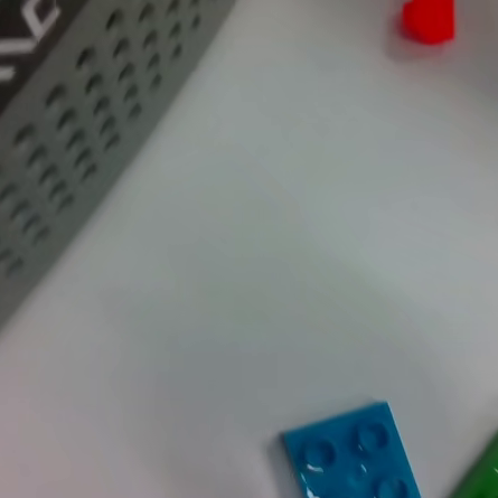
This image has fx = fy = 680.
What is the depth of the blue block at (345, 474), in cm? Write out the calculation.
Real span ≈ 3.1 cm
Edges: (301, 488), (406, 455)
Span in the image = sqrt((406 - 301)^2 + (488 - 455)^2) = 110 px
Depth = focal length * real span / span in the image = 680 * 3.1 / 110 = 19.2 cm
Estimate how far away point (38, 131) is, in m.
0.13
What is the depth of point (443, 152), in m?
0.22
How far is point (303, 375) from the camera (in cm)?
20.3
